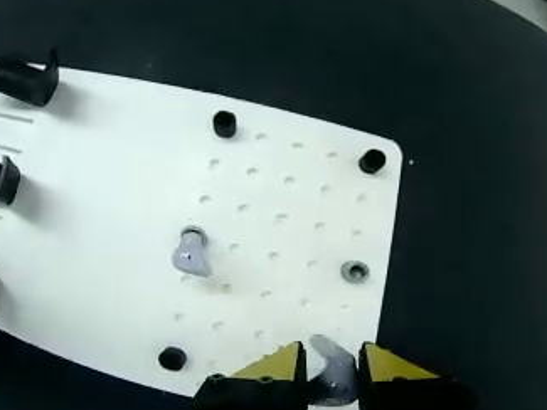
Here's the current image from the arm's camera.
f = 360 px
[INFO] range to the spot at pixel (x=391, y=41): 22.3 centimetres
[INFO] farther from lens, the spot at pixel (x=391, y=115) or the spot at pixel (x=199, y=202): the spot at pixel (x=391, y=115)
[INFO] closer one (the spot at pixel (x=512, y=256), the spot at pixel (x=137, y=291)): the spot at pixel (x=137, y=291)
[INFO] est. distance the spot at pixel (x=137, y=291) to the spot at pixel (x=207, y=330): 4.0 centimetres
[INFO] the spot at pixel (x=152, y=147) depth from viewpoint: 18.1 centimetres
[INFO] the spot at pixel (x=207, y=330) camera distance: 16.5 centimetres
